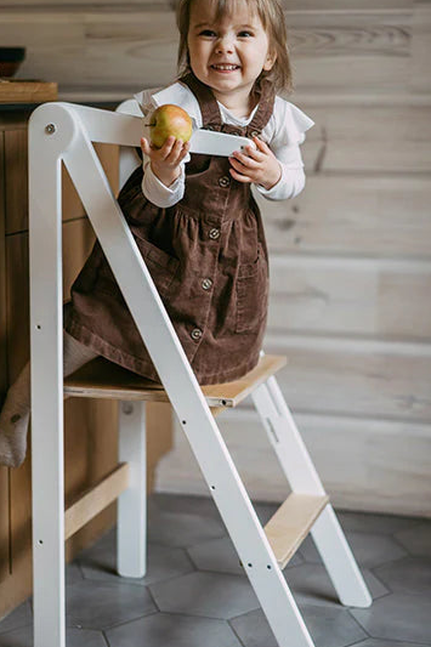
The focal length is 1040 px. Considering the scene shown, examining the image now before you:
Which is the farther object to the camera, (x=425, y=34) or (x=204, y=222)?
(x=425, y=34)

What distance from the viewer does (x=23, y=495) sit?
2.01m

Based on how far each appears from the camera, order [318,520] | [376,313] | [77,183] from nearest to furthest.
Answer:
[77,183]
[318,520]
[376,313]

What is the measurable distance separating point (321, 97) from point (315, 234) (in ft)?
1.09

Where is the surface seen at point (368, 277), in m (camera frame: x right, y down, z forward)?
(0.37, -0.11, 2.54)

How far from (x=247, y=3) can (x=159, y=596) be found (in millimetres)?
1182

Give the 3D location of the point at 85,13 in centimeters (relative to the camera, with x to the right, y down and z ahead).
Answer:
(-32, -77, 257)

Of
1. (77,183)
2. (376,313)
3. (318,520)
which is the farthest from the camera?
(376,313)

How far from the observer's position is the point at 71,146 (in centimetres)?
168

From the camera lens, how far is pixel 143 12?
8.34ft

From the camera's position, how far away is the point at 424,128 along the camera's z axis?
8.01ft

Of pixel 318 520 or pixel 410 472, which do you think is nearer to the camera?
pixel 318 520

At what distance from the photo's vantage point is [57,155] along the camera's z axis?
1.69m

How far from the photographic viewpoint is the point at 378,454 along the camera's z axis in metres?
2.62

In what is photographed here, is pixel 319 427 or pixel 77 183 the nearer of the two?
pixel 77 183

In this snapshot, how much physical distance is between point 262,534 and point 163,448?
96cm

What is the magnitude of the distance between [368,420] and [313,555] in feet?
1.32

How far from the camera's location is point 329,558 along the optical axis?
211cm

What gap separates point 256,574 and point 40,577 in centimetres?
38

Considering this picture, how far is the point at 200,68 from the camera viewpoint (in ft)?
5.73

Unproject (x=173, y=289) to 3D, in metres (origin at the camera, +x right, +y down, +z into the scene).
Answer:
(-0.07, -0.06, 1.79)

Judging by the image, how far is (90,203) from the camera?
5.60ft

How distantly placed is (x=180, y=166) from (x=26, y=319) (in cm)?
51
